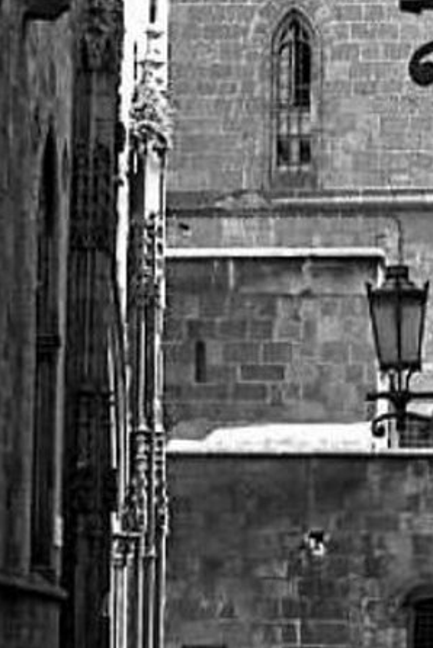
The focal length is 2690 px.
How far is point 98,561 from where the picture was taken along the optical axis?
76.9 ft

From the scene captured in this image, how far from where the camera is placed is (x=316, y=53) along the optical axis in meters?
38.6

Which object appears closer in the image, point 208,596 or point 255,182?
point 208,596

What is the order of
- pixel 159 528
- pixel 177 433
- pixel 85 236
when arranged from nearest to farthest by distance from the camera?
pixel 85 236, pixel 159 528, pixel 177 433

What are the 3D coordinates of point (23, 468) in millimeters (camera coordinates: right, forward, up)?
(-1514, 21264, -1137)

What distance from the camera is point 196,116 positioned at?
38.3 metres

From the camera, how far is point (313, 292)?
3458 cm

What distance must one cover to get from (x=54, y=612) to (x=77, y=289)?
305cm

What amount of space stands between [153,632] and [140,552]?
1.39 meters

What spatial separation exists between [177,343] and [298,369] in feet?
5.23

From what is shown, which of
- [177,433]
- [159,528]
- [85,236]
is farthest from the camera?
[177,433]

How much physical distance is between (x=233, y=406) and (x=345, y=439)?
5.20 ft

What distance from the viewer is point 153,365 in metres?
28.5

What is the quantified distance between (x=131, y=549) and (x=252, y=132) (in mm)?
12545

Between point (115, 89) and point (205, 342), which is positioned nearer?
point (115, 89)

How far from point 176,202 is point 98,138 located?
13.7 meters

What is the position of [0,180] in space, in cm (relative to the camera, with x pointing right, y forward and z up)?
(-161, 2009, 107)

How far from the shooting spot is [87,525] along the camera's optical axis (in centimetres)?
2354

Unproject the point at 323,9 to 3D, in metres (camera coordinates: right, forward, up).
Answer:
(1.54, 38.66, 4.53)

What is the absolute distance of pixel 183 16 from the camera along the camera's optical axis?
38.5m

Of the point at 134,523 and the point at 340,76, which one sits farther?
the point at 340,76

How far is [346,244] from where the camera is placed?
124ft

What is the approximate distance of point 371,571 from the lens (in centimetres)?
3190
